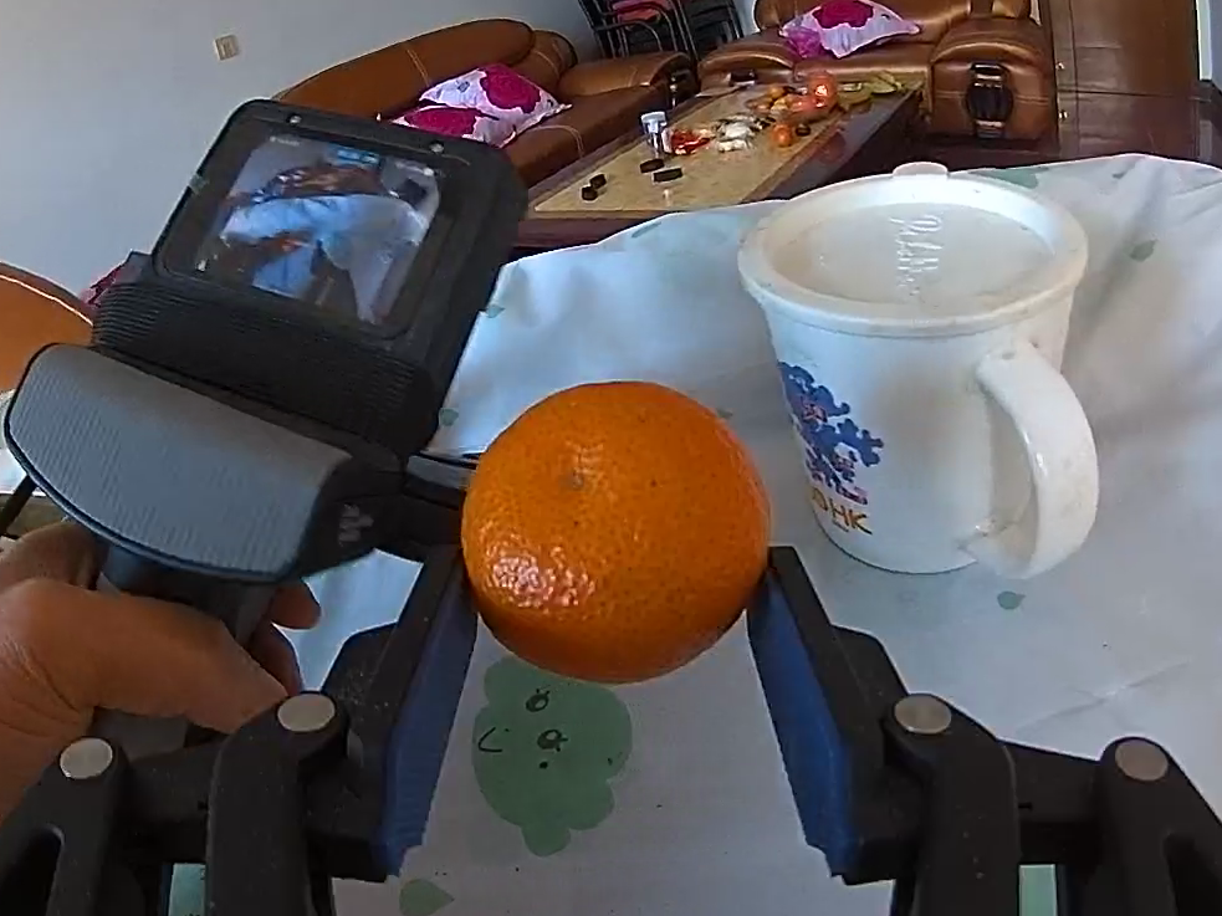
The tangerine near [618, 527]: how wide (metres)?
0.045 metres
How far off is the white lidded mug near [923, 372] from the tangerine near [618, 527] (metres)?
0.104 metres
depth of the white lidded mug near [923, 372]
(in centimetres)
17.1 centimetres
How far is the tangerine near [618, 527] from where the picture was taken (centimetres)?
10.0 centimetres
